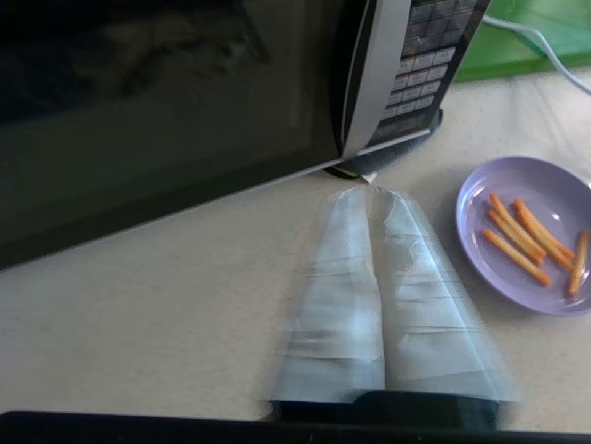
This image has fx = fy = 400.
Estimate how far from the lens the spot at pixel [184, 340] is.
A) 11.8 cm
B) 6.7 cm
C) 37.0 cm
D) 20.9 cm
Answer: C
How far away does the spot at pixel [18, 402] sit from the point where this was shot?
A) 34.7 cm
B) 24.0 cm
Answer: A
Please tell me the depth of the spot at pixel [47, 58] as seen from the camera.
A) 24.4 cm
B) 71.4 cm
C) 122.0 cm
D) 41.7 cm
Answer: A
